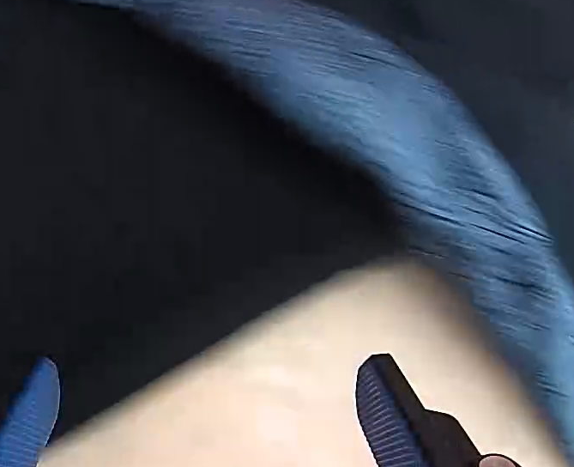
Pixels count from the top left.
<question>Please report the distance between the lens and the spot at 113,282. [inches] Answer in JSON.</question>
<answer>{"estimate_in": 7.0}</answer>
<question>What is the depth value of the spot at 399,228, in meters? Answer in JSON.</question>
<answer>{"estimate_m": 0.212}</answer>
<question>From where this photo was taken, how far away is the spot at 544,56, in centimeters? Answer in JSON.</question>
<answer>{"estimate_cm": 30.8}</answer>
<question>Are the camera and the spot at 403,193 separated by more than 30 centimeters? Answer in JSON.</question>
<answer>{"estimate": false}</answer>
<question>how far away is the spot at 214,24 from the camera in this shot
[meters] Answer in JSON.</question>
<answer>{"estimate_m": 0.196}</answer>
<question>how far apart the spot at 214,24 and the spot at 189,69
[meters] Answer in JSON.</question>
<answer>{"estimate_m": 0.025}</answer>
